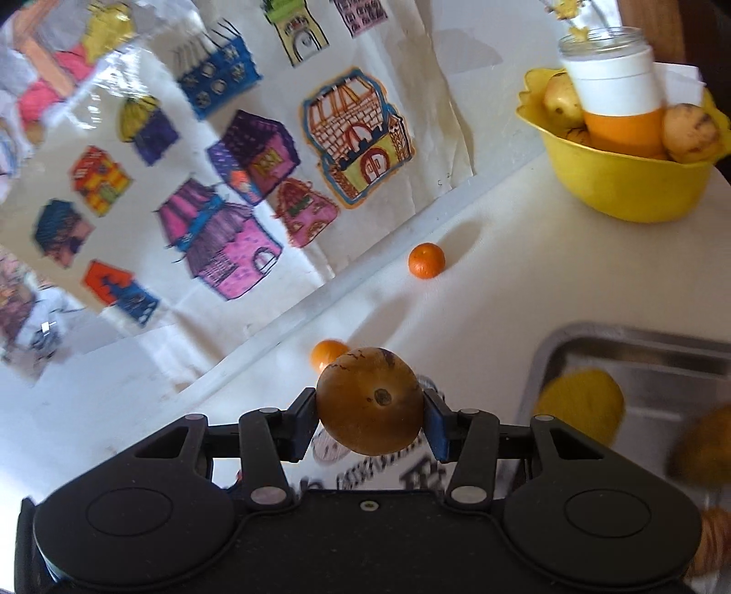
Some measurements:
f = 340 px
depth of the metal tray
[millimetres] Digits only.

164

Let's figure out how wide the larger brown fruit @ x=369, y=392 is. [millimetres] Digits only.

42

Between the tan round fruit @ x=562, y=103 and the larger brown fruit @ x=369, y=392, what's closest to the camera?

larger brown fruit

